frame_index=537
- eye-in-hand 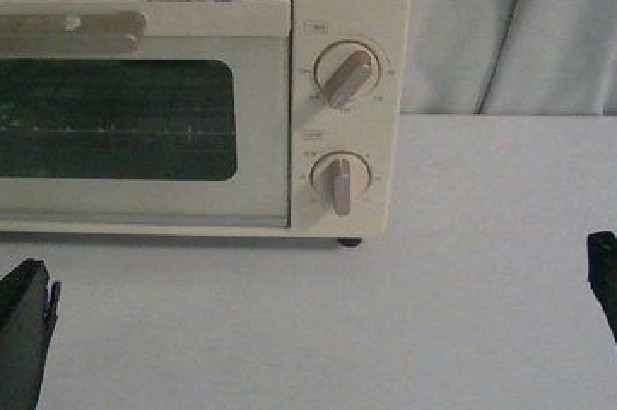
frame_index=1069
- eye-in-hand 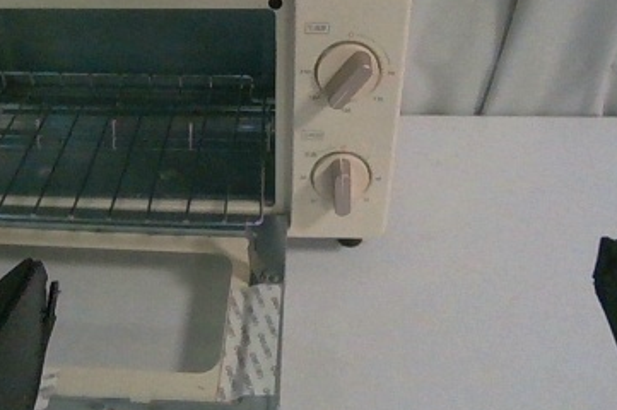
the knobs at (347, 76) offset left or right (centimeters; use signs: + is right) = 5.0
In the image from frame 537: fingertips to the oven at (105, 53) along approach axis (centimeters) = 25.0
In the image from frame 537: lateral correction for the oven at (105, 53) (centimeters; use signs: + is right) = -8.0
